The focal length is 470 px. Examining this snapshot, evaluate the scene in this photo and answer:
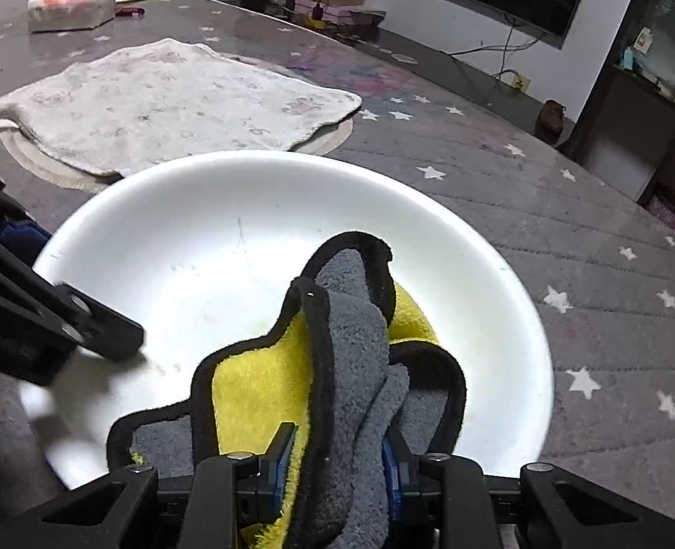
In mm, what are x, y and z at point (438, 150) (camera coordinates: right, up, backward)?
(92, 116, -418)

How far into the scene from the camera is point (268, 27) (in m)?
0.646

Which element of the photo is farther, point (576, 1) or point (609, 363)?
point (576, 1)

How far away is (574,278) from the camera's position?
318 mm

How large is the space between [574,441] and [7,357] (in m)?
0.245

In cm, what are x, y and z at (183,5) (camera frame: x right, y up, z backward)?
(-26.9, 48.2, -70.4)

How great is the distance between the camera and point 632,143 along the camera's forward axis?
1.737 m

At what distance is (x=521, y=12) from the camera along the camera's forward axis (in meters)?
1.871

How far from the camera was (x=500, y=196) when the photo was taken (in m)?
0.380

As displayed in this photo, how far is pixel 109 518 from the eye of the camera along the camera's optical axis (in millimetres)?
63

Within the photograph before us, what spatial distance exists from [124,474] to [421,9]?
2622mm

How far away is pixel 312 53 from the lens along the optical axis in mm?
573

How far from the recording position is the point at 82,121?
34.7cm

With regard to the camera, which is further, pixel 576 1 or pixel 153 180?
pixel 576 1

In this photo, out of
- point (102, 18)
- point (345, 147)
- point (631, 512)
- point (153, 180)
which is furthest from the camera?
point (102, 18)

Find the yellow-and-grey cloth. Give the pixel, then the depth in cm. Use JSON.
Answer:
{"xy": [341, 407], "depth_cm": 11.0}

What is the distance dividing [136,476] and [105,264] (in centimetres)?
14.6

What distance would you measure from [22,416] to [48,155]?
22.4 centimetres
